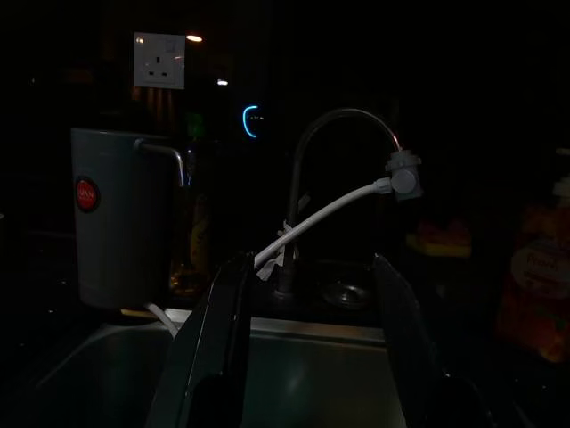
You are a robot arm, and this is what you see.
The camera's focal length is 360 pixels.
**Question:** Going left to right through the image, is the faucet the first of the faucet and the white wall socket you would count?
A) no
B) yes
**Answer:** A) no

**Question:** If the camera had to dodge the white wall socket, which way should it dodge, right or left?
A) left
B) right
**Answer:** B) right

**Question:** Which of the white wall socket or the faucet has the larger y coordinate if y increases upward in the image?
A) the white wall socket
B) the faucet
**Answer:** A) the white wall socket

